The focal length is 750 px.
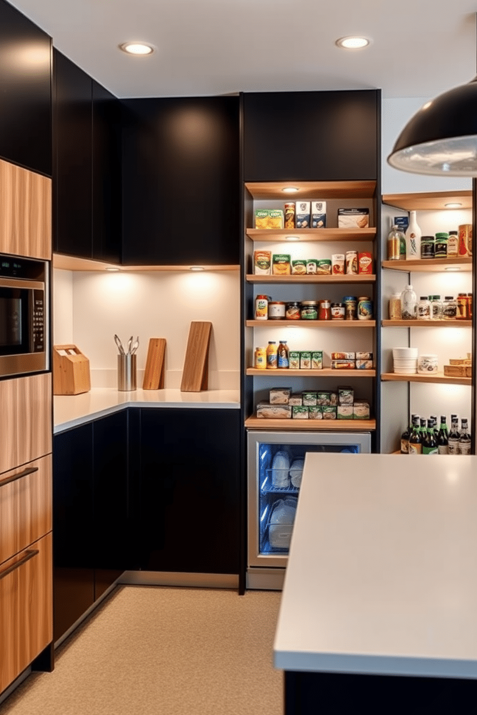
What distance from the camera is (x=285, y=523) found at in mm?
3854

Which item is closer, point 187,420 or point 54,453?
point 54,453

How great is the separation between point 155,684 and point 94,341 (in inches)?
84.1

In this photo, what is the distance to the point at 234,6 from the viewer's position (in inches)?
105

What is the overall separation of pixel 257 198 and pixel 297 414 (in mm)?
1200

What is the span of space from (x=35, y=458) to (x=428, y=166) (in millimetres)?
1723

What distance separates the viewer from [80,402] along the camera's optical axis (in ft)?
12.1

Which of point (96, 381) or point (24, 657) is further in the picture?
point (96, 381)

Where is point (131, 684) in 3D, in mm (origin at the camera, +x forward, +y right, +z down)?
(2769, -400, 1215)

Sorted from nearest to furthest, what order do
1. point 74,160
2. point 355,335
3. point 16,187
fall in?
point 16,187 < point 74,160 < point 355,335

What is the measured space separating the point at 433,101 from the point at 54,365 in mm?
2875

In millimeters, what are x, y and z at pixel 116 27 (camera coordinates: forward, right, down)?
(2889, -470, -1270)

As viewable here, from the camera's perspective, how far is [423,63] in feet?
10.8

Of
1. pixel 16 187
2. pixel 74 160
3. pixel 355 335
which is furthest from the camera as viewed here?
pixel 355 335

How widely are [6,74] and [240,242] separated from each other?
151cm

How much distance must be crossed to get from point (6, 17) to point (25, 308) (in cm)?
99

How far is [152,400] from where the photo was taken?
12.2 feet

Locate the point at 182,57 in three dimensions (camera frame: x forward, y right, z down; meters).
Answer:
(3.23, -0.24, -1.30)

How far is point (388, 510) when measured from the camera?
5.59ft

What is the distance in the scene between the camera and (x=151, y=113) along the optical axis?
393 cm

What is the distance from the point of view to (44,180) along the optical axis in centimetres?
280

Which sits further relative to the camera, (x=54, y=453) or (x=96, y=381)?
(x=96, y=381)

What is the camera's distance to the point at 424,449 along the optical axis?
3.75 meters
